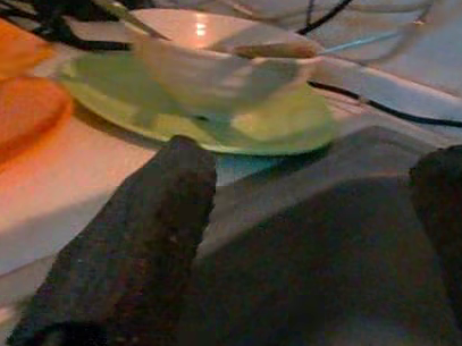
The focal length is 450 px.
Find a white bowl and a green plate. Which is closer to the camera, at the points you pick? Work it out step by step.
White bowl: pixel (216, 85), depth ≈ 30.1 cm
Green plate: pixel (292, 123), depth ≈ 35.5 cm
Depths: 30.1 < 35.5
Closer: white bowl
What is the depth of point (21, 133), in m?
0.257
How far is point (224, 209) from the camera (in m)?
0.245
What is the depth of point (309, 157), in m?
0.327
